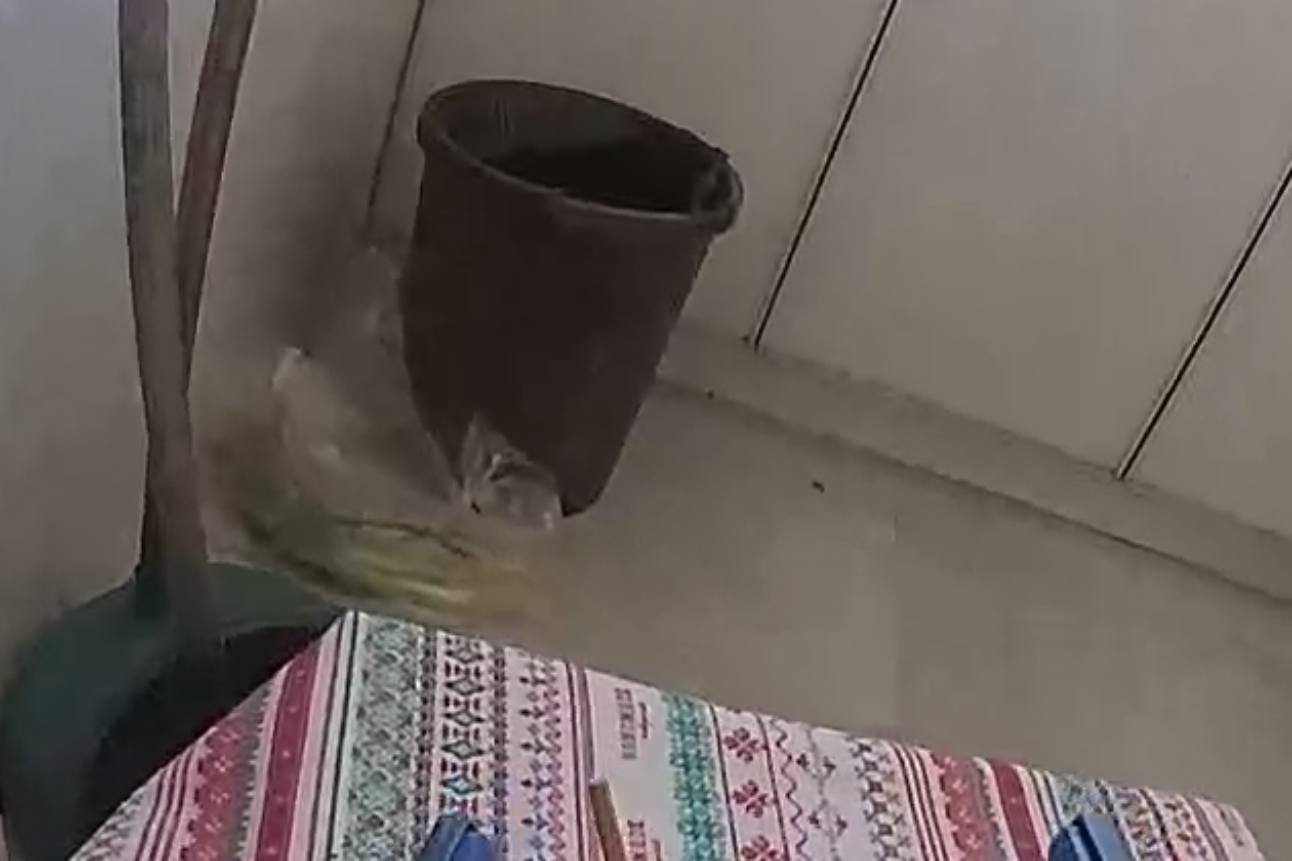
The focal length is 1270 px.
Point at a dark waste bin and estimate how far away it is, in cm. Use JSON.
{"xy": [562, 228], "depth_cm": 84.8}
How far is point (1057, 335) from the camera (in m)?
1.192
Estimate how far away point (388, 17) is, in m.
0.967
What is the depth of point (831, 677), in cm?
101.0
